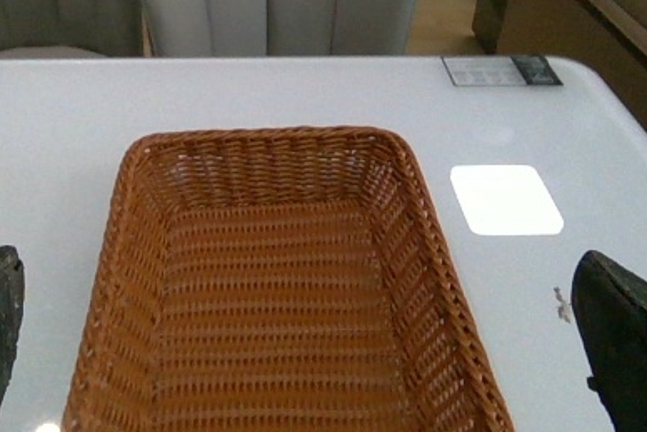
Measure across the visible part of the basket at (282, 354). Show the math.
Physical size ≈ 24.2 cm
Edge pixels: (87, 319), (471, 319)
Apparent size = 471 − 87 = 384 px
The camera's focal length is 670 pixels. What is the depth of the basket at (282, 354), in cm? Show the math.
Depth = focal length × physical size / apparent size = 670 × 24.2 / 384 = 42.2 cm
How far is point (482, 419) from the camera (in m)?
0.36
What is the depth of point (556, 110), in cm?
76.3
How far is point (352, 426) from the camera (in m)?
0.42
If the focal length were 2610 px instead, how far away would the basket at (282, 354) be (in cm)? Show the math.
Depth = focal length × physical size / apparent size = 2610 × 24.2 / 384 = 164.5 cm
